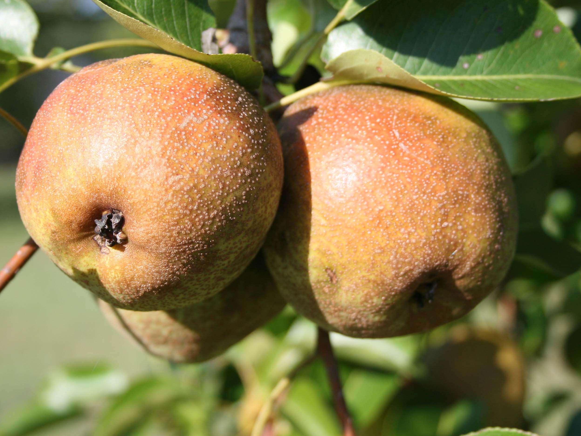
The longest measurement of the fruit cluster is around 5 inches.
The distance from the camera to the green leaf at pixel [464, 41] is 10 inches.
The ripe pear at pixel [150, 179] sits 9 inches from the camera.
